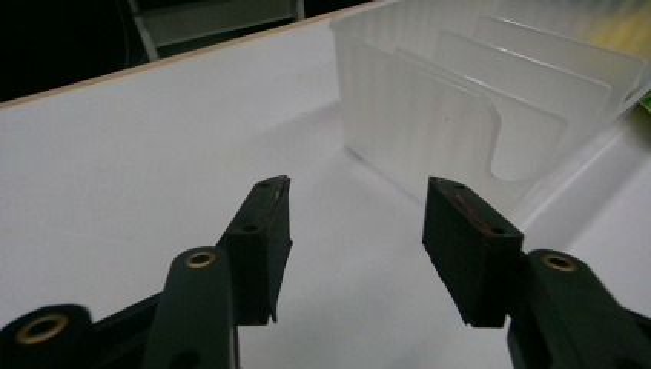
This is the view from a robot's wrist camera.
Operator: Along the camera's viewing axis, how much farther is the spot at pixel (138, 152) than the spot at pixel (307, 286), in millimeters?
Robot: 84 mm
Operator: Along the camera's viewing axis, how much farther is the spot at pixel (355, 257) than the spot at pixel (485, 122), in millimeters?
Robot: 49 mm
Operator: Does the spot at pixel (370, 86) fall at a range of less than 340 mm from the camera? True or false?
Robot: true
Operator: How far is the spot at pixel (274, 168) from where the picture was taken, in millimeters?
Robot: 246 mm
Operator: Can you tell how far the spot at pixel (347, 245) is from the camera, in millimeters?
Robot: 196 mm
Operator: How far is the spot at pixel (347, 245) located from the spot at pixel (370, 86), in millimeters?
Robot: 93 mm
